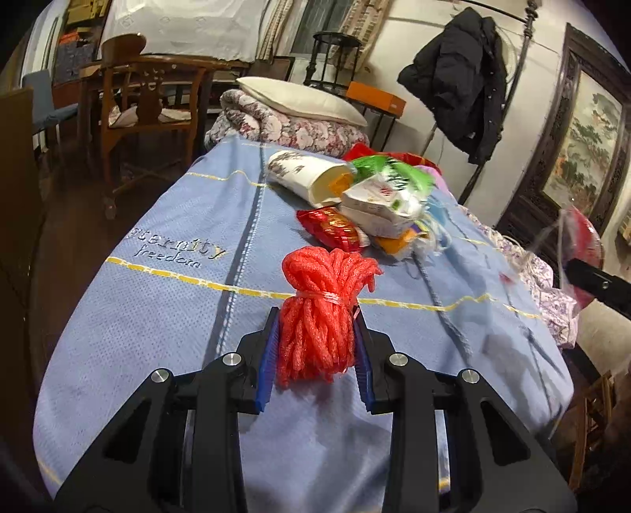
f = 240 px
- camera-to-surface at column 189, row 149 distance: 87.6 centimeters
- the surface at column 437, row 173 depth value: 70.3 centimeters
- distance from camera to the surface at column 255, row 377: 7.1 centimeters
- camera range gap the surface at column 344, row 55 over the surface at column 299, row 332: 137.4 centimeters
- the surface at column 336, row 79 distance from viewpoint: 162.3 centimeters
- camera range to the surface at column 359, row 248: 20.1 centimeters
